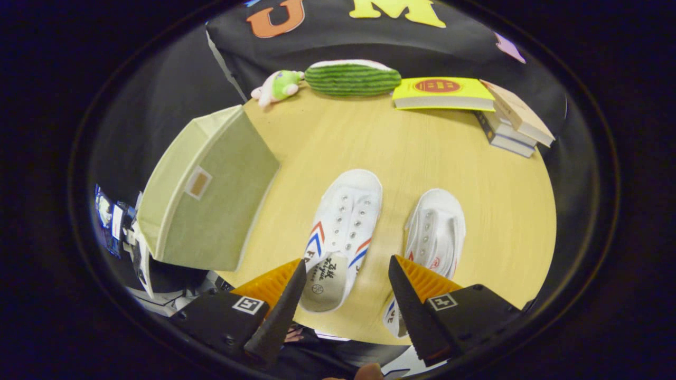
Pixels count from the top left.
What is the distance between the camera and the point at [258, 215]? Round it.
~31 centimetres.
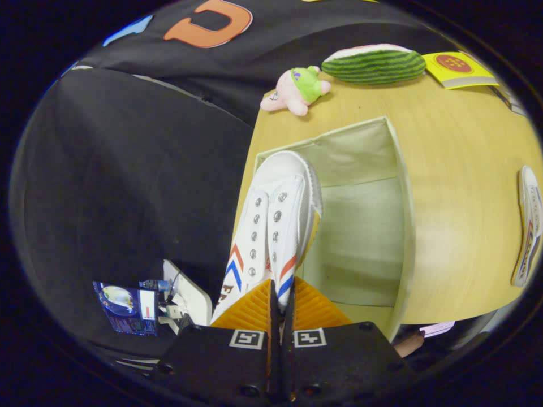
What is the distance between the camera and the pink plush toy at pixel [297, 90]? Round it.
~42 centimetres.
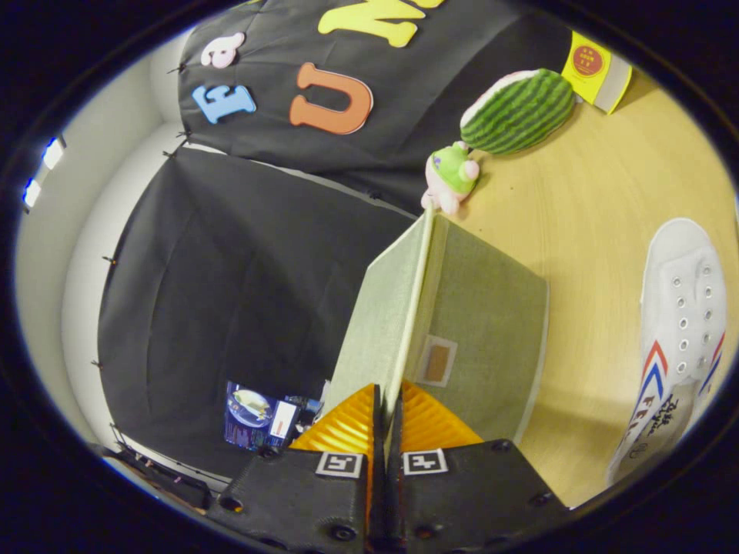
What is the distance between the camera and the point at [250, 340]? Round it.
~101 centimetres.
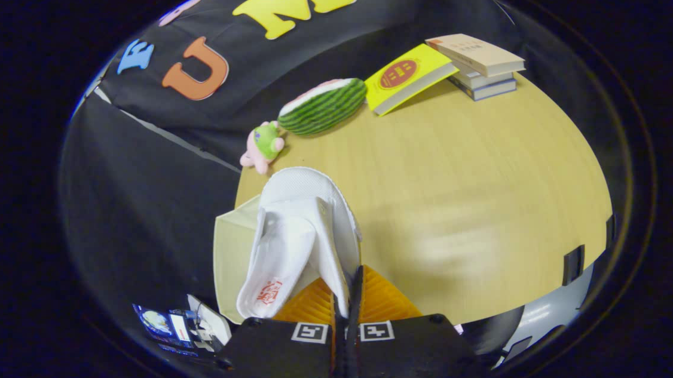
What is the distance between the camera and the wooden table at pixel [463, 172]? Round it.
~30 centimetres.
